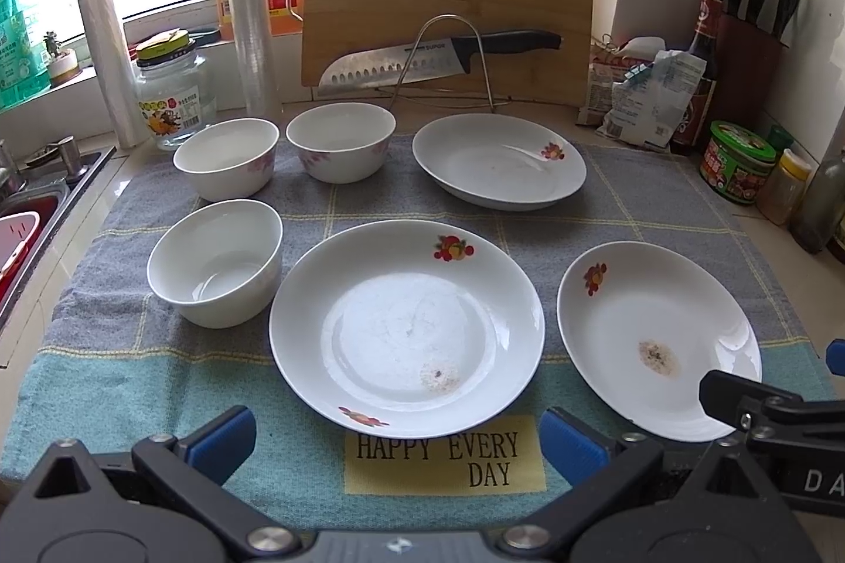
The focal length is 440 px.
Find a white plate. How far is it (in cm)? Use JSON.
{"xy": [408, 329], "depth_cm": 31.4}
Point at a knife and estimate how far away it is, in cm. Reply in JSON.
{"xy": [444, 57], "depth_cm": 45.5}
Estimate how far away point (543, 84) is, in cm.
46.6
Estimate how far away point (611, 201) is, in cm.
42.8
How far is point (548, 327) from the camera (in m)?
0.32
